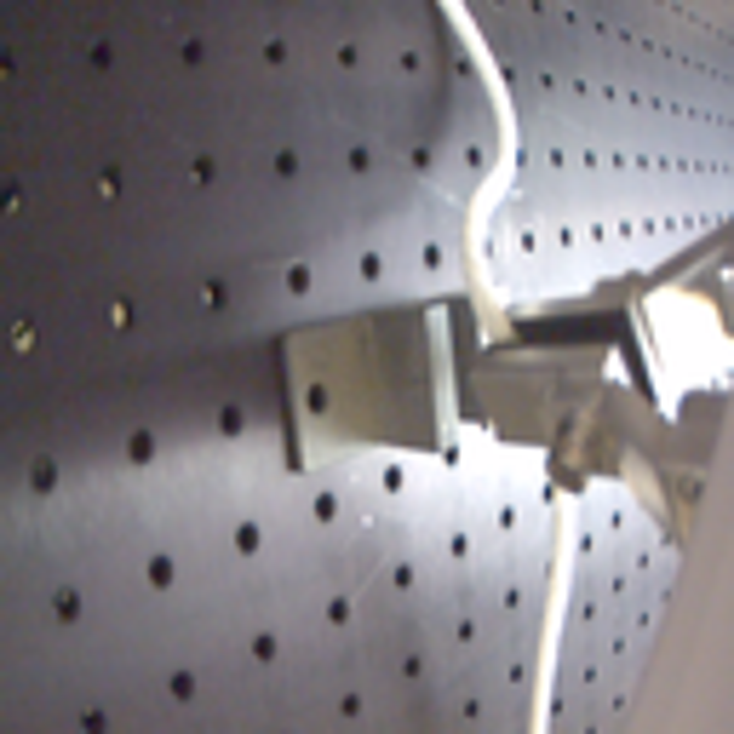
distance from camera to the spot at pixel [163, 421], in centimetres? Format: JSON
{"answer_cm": 14.3}

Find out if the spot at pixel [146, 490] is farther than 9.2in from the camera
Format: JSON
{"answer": false}

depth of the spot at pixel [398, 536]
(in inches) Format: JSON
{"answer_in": 7.3}

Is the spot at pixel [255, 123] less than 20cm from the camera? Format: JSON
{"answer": true}

